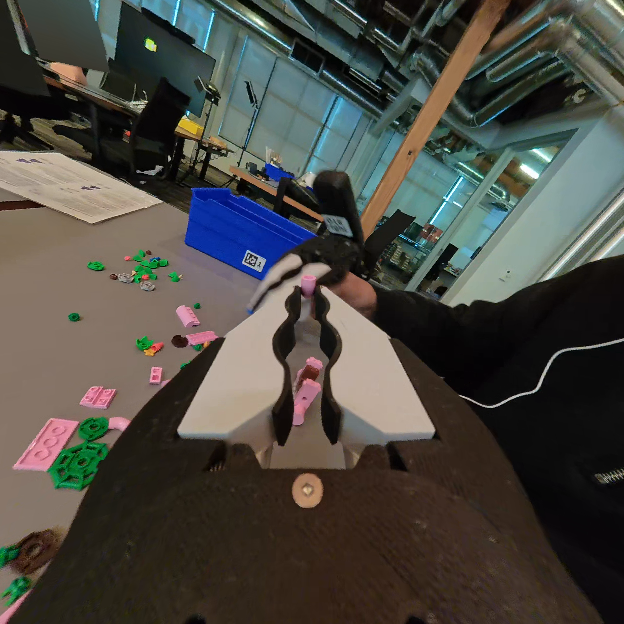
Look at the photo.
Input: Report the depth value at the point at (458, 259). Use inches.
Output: 180.8 inches.
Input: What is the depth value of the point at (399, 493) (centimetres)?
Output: 5.0 centimetres.
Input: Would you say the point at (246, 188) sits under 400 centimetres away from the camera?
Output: Yes.
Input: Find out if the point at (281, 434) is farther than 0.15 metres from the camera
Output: No.
